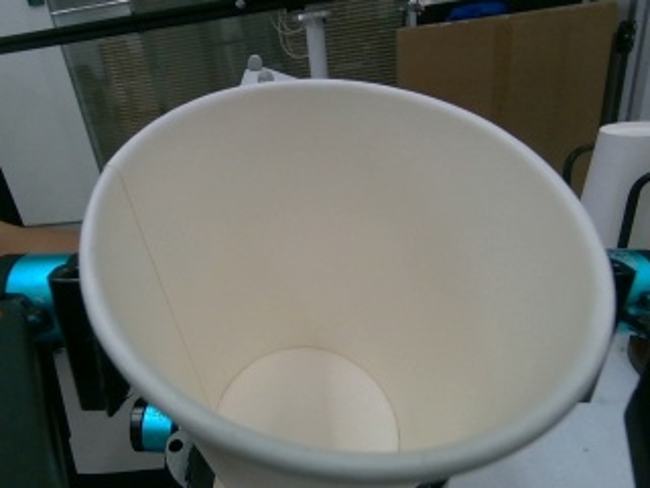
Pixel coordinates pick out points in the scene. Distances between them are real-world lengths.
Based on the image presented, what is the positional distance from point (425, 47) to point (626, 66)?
0.87 m

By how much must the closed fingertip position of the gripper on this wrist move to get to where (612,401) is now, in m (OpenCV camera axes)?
(0.190, 0.098, 0.195)

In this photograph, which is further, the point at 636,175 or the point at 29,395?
the point at 636,175

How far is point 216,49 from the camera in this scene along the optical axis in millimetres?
2235

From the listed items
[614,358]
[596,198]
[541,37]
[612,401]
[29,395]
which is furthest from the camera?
[541,37]

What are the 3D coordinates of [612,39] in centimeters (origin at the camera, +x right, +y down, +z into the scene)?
(113.1, -80.9, 184.7)

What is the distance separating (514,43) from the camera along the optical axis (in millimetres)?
1757

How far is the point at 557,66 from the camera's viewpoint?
1.81 metres

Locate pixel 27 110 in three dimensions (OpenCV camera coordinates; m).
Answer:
(-1.694, -0.760, 2.356)

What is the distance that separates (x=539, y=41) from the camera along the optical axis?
5.791 feet

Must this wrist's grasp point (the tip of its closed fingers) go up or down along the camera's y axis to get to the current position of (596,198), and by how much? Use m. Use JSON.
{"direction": "up", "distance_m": 0.043}

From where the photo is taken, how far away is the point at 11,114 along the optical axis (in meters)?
2.35

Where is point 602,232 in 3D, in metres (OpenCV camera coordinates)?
(0.220, -0.009, 0.372)

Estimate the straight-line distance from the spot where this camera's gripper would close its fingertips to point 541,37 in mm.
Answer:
2006

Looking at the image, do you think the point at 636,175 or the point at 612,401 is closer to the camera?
the point at 612,401

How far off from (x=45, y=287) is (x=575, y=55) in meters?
2.14

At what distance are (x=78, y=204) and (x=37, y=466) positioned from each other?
300.3cm

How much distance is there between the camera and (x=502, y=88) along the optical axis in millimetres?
1819

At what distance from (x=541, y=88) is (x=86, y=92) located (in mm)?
2200

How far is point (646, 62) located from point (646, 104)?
0.18 metres

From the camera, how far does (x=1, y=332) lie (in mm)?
60

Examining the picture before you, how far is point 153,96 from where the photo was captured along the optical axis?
2.31 m

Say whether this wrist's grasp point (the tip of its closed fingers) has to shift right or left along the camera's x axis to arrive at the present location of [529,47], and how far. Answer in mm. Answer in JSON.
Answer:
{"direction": "right", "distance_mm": 784}

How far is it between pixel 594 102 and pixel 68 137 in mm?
2655

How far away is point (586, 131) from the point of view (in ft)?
6.35

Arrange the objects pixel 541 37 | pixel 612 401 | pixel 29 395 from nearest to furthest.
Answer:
pixel 29 395 < pixel 612 401 < pixel 541 37
